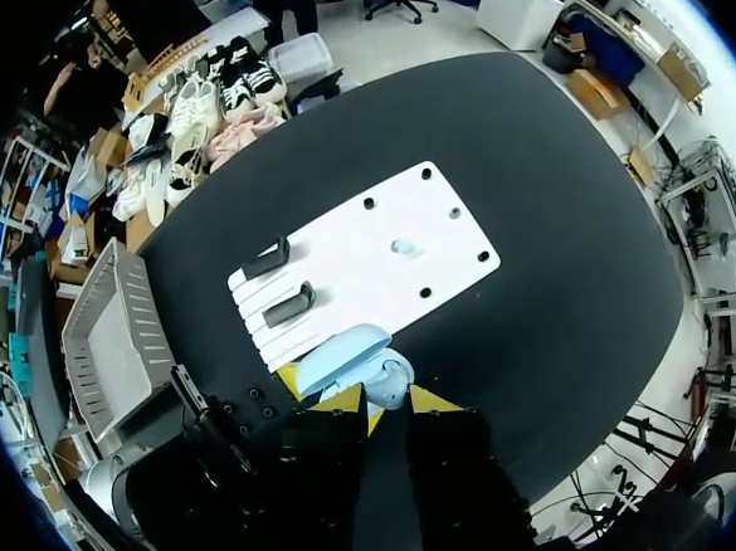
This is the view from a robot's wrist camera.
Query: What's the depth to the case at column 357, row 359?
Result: 4.1 in
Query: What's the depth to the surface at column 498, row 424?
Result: 10.3 in
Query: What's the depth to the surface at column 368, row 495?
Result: 10.1 in
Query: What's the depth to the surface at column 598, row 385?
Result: 9.9 in
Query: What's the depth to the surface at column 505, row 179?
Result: 12.1 in
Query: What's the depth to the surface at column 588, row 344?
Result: 10.4 in
